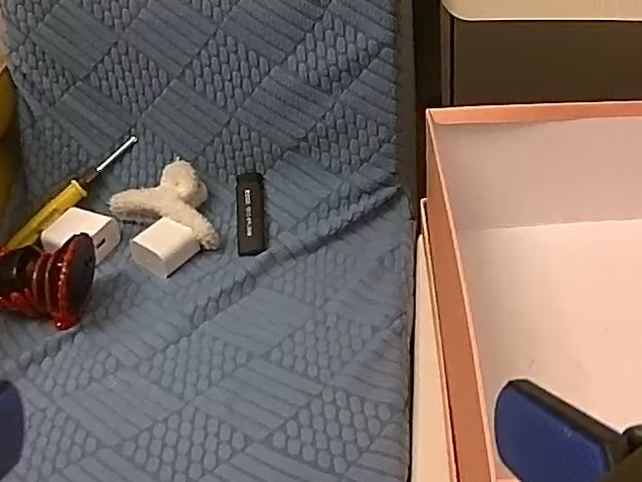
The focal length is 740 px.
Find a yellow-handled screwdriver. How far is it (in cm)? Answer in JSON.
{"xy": [63, 200], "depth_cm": 65.5}
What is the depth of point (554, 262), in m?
0.557
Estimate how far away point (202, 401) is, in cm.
49.4
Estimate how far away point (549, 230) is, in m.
0.589
